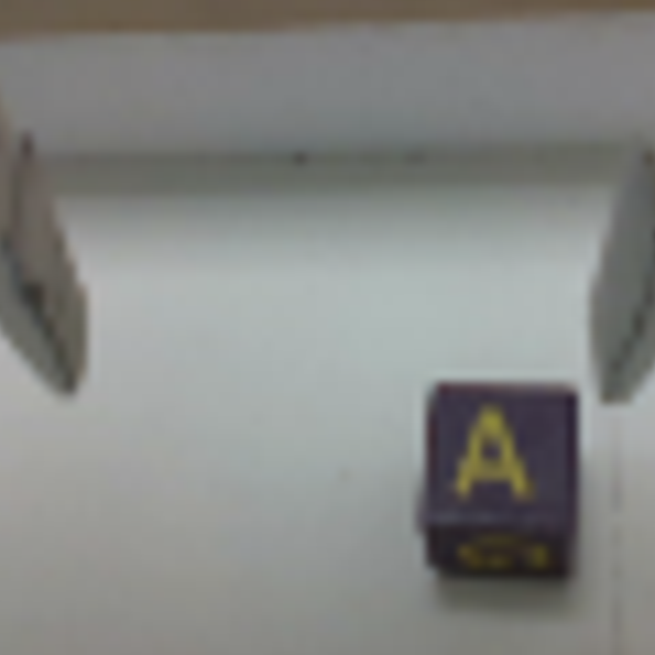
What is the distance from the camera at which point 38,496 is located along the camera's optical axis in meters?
0.310

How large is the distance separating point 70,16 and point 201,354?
9.6cm

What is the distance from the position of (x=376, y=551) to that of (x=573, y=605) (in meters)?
0.050

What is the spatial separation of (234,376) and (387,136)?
3.33 inches

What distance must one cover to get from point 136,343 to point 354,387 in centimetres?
6.5

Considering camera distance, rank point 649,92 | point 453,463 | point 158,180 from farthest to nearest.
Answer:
point 158,180 → point 649,92 → point 453,463

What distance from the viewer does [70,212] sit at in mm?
355

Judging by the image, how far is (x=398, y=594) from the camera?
28.1 centimetres

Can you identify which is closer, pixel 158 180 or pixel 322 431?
pixel 322 431

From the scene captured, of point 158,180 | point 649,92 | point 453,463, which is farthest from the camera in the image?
point 158,180

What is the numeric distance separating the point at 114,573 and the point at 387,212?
0.127m

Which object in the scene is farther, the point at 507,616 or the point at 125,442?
the point at 125,442

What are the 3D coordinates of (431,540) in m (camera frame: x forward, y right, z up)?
(0.261, 0.024, -0.049)

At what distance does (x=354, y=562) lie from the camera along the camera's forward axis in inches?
11.30

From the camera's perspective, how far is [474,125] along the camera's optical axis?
1.083 ft

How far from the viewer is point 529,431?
262 millimetres

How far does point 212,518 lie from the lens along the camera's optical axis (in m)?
0.299

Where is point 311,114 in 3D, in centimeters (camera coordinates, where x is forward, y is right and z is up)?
(33.2, -0.5, 6.2)

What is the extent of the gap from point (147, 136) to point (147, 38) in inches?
1.61

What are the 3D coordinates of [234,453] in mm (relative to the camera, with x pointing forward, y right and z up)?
(307, -25, -34)

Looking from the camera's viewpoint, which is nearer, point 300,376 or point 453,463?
point 453,463

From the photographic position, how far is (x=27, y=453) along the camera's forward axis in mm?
318

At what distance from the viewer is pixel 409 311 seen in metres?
0.319
